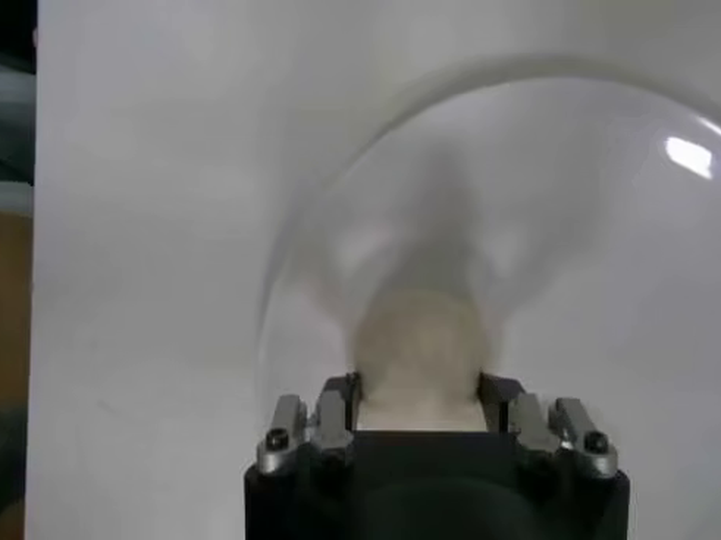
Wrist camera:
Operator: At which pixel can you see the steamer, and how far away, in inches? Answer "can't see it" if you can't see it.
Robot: can't see it
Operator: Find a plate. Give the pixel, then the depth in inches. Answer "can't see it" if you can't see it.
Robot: (627,263), 10.2 inches
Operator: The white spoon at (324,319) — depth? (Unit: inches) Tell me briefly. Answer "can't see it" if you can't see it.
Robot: can't see it
